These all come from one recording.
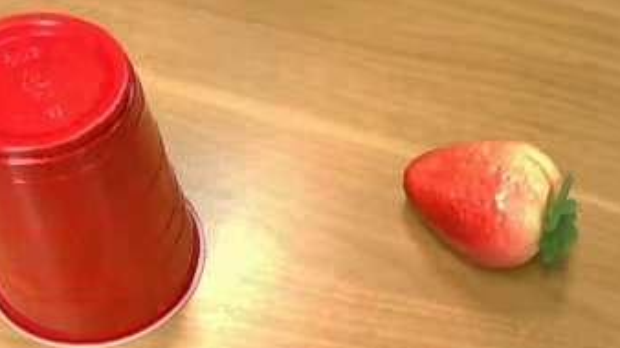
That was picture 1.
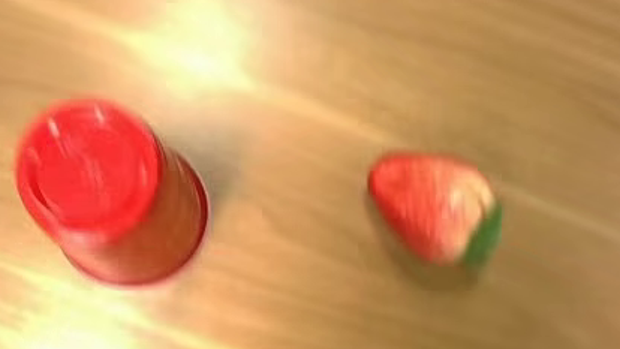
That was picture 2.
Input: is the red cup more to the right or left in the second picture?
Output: left
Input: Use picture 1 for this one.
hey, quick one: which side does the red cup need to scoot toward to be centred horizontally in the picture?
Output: right
